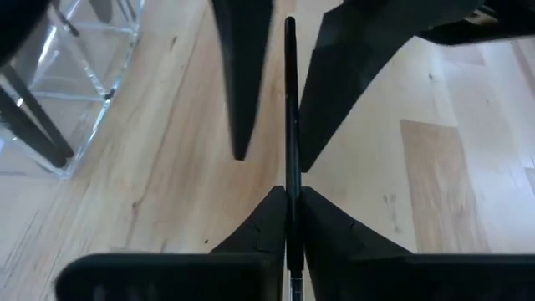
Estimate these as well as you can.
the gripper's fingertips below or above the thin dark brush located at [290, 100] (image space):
below
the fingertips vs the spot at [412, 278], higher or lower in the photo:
higher
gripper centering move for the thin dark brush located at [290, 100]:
2 millimetres left; 38 millimetres up
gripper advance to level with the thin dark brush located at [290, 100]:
13 millimetres
